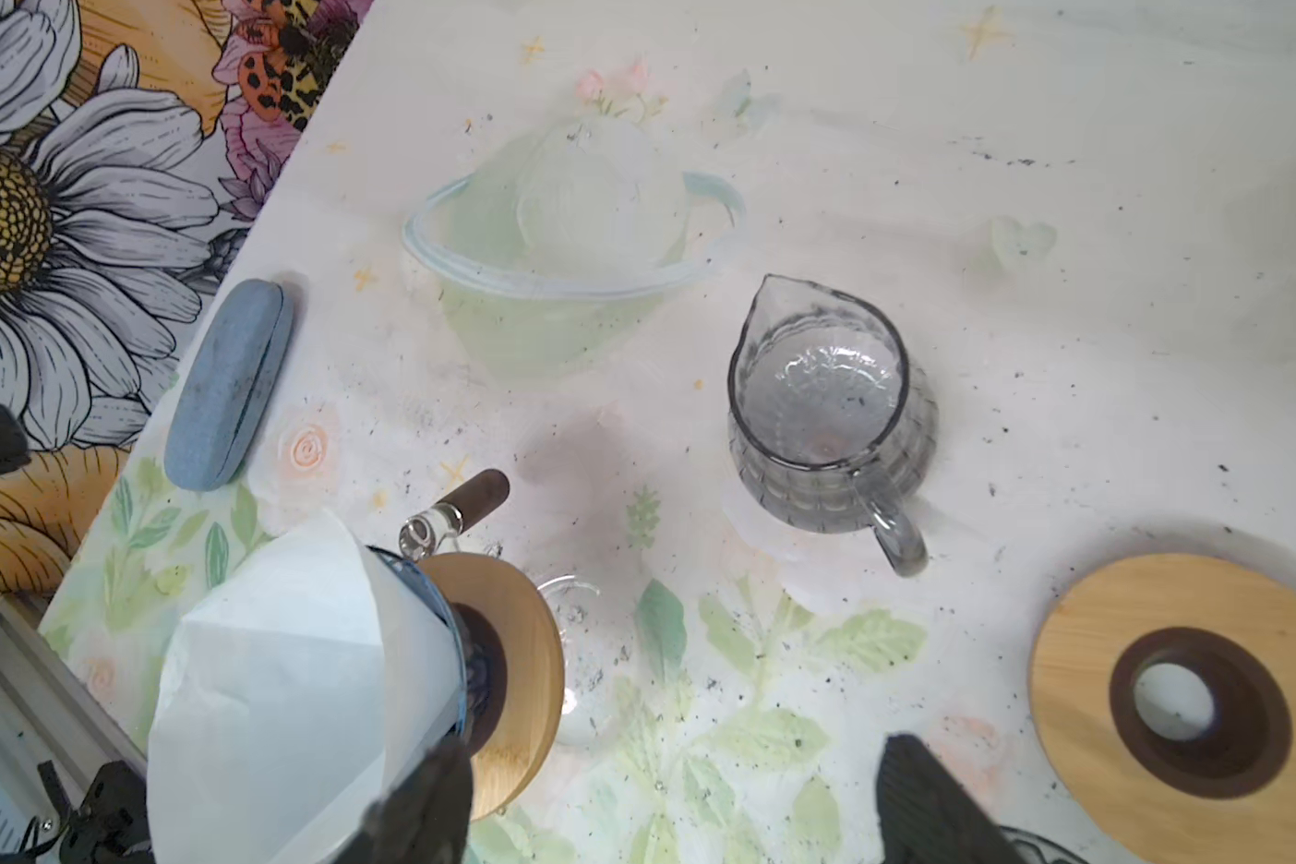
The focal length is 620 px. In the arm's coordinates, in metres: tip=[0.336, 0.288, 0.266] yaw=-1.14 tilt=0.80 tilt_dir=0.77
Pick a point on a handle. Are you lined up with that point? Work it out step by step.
Handle: at (898, 534)
Where the gripper would land if it went straight down: (824, 648)
Gap right in the image ≈ 0.040 m
Gap up in the image ≈ 0.047 m
Image right, in the arm's axes = (cos(yaw), sin(yaw)) = (cos(-1.14), sin(-1.14)) = (0.418, -0.909)
Image up, in the arm's axes = (-sin(yaw), cos(yaw)) = (0.909, 0.418)
Move = gap right * image right + gap up * image up = 0.040 * (0.418, -0.909) + 0.047 * (0.909, 0.418) = (0.059, -0.017) m
New position = tip + move = (0.336, 0.288) + (0.059, -0.017) = (0.395, 0.271) m
Distance to move = sqrt(0.059^2 + (-0.017)^2) = 0.061 m
Lined up (within 0.02 m)? 0.061 >= 0.02, so no
